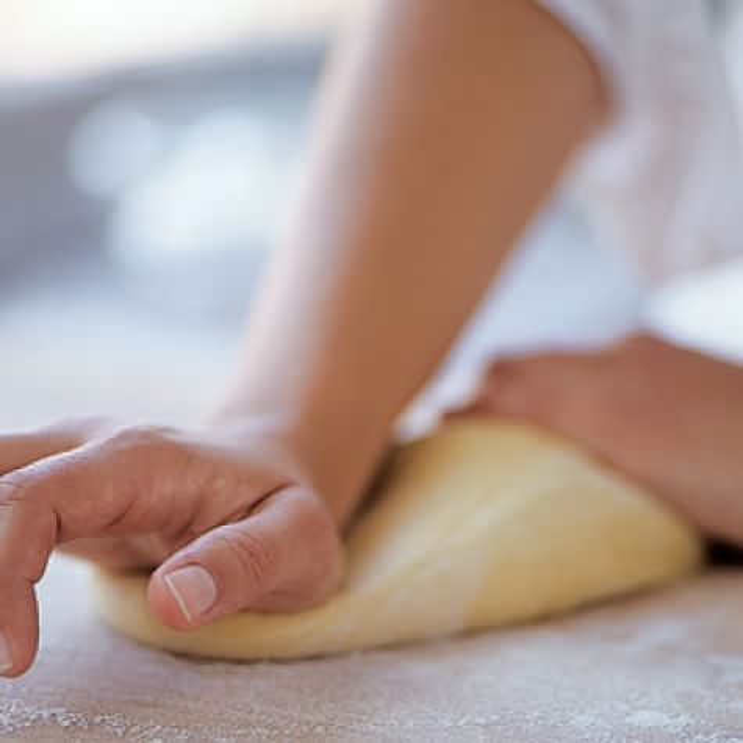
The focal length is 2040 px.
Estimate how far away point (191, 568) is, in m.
0.58
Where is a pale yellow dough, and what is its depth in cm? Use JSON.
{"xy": [455, 551], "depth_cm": 67.7}
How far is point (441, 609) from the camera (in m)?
0.66
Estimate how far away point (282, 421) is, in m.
0.68
